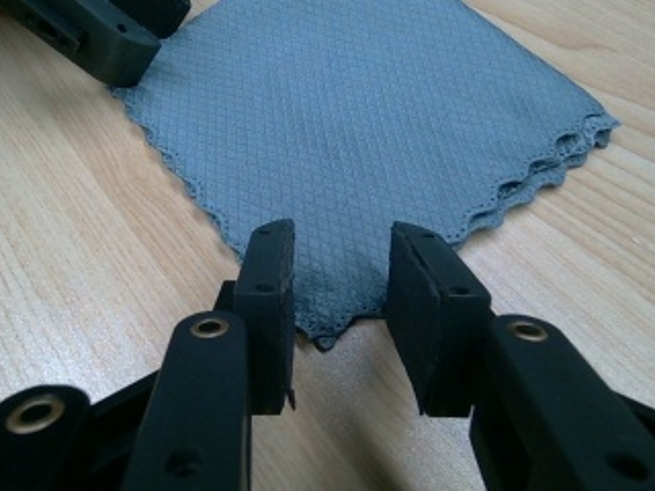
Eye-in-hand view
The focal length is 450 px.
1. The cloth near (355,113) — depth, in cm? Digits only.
13.8
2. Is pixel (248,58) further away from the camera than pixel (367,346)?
Yep.
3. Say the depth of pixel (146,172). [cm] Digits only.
13.3
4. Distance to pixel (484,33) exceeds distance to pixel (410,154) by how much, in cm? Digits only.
3.1
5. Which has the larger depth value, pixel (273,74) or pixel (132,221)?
pixel (273,74)
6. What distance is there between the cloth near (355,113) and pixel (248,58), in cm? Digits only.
4.8
